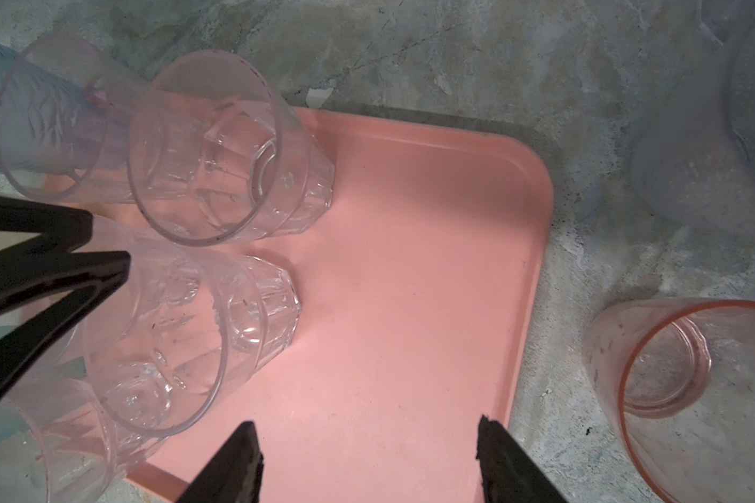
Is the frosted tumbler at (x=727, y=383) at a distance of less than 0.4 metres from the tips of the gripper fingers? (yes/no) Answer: Yes.
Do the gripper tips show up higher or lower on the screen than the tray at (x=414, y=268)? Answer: Lower.
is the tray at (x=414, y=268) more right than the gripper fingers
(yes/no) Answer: Yes.
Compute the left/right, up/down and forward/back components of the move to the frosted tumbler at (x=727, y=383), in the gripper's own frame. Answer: Right by 0.182 metres, down by 0.054 metres, forward by 0.069 metres.
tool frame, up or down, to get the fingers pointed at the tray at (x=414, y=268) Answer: Down.
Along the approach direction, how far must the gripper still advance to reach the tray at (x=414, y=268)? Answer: 0.133 metres.
